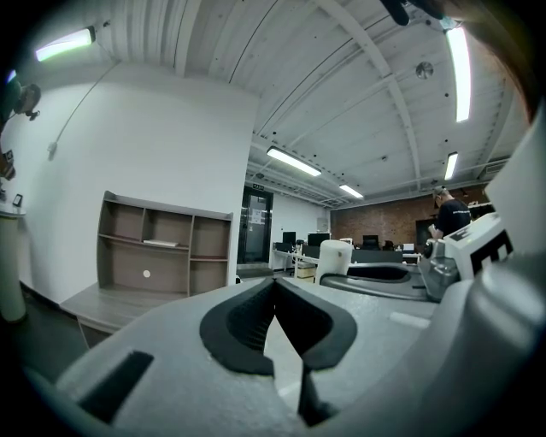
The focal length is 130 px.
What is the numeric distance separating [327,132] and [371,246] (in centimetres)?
325.1

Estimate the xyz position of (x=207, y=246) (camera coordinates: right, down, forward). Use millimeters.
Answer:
(-481, 208, 878)

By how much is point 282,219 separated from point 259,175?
2033 mm

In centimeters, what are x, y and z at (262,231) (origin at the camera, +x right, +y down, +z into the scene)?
(-34.7, 43.5, 433.8)

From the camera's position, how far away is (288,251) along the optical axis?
348.6 cm

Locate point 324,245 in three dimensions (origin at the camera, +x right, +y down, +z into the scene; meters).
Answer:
(0.053, 0.029, 0.127)

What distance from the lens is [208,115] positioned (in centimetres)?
91.8

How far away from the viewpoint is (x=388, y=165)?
7.715 feet

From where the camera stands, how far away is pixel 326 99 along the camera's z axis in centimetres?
124.4

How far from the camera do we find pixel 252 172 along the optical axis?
318.7 centimetres

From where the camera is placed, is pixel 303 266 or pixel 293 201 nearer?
pixel 303 266

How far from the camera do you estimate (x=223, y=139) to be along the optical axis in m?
0.994

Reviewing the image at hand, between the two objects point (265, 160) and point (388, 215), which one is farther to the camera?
point (388, 215)

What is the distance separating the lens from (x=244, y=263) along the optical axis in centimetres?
388.8

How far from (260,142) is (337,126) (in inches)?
52.56

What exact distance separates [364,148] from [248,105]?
2258mm

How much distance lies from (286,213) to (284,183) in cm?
110.9

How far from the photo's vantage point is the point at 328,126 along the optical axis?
1.722 metres

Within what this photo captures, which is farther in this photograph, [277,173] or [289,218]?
[289,218]

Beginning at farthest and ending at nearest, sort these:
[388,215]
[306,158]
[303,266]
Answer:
[388,215]
[303,266]
[306,158]

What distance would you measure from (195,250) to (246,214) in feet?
10.827

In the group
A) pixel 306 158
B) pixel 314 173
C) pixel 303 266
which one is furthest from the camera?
pixel 303 266

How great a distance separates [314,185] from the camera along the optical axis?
12.634ft
